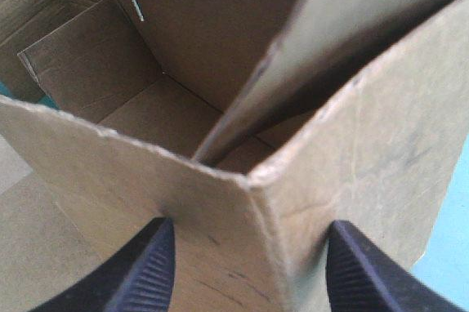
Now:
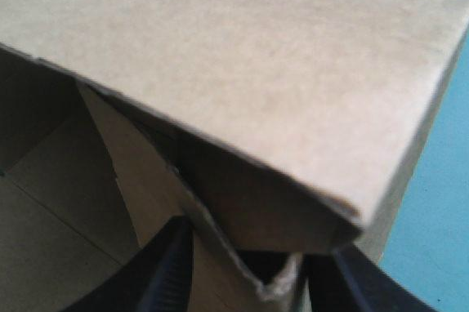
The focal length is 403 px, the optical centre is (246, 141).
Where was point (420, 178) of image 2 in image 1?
[455, 202]
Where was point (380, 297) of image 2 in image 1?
on the gripper
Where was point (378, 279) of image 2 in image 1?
on the gripper
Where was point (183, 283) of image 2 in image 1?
on the gripper
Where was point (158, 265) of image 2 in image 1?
on the gripper
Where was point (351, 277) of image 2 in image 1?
on the gripper
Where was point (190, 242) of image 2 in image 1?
on the gripper
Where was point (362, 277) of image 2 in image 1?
on the gripper
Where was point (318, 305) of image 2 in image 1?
on the gripper
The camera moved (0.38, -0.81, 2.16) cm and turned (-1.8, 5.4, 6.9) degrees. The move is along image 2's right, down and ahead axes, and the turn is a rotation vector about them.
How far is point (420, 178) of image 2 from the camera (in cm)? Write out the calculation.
In image 1: (455, 202)
Lens distortion: small
Without the rotation = (455, 202) rotated by (1.8, -5.4, -6.9) degrees = (413, 165)
Shift in y = 165 − 178 = -13 px
Pixels from centre = 165 − 141 = 24 px
Depth = (focal length × move down − pixels from centre × move ahead) / shift = (403 × (-0.81) − 24 × 2.16) / (-13) = (-326.43 − 51.84) / (-13) = -378.27 / (-13) = 29.1 cm
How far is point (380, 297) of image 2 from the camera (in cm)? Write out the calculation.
In image 1: it moves with the camera, so can't triangulate
Depth ≈ 7.9 cm
